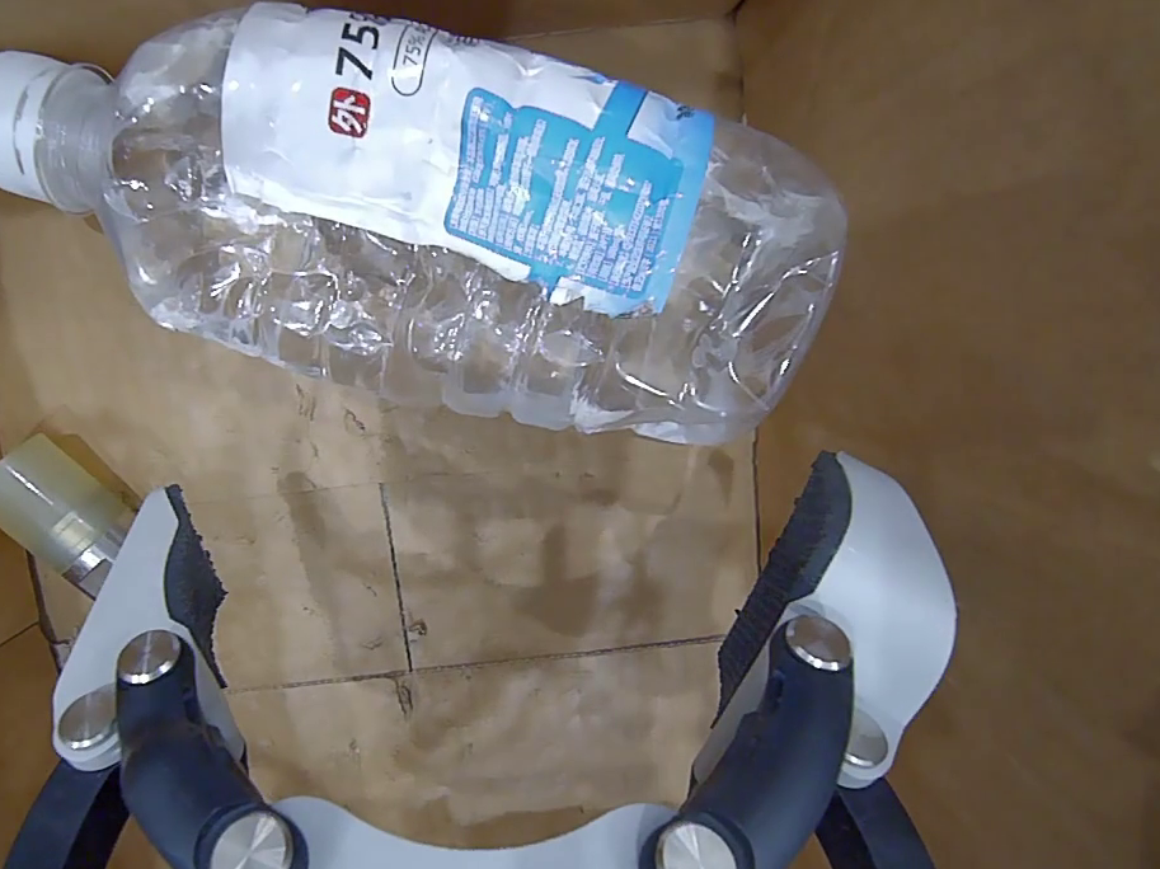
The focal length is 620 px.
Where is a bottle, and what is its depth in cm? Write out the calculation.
Location: (400, 211)
Edge pixels: (348, 384), (438, 29)
Size in the image = √((438 - 348)² + (384 - 29)²) = 366 px
Actual size ≈ 7.4 cm
Depth = focal length × actual size / size in the image = 620 × 7.4 / 366 = 12.5 cm
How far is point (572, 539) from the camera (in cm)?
18.1
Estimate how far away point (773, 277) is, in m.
0.111
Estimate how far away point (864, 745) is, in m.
0.074
